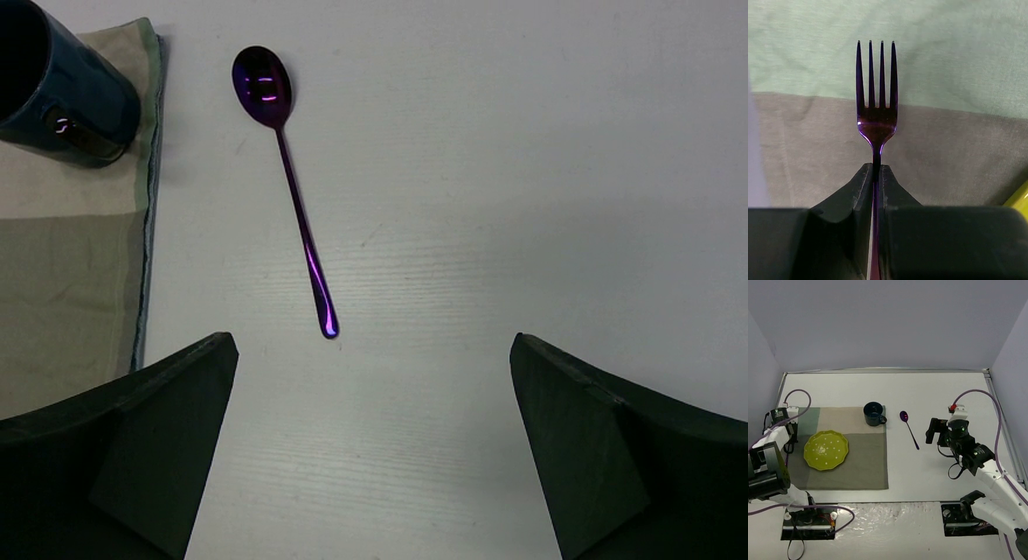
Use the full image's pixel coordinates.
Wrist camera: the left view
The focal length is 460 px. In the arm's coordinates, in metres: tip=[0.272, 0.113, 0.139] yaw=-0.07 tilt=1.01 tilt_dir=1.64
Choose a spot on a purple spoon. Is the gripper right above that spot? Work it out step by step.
Purple spoon: pixel (293, 199)
Where the gripper would land: (422, 342)
Error right in the image ≈ -0.086 m
Error up in the image ≈ 0.096 m
Image right, in the arm's axes = (cos(yaw), sin(yaw)) = (cos(-0.07), sin(-0.07)) = (0.998, -0.070)
Image up, in the arm's axes = (-sin(yaw), cos(yaw)) = (0.070, 0.998)
Move = error right × image right + error up × image up = -0.086 × (0.998, -0.070) + 0.096 × (0.070, 0.998) = (-0.079, 0.102) m
Target = tip + move = (0.272, 0.113) + (-0.079, 0.102) = (0.193, 0.215) m
Distance to move = √((-0.079)² + 0.102²) = 0.129 m
Lined up (within 0.02 m)? 0.129 ≥ 0.02, so no
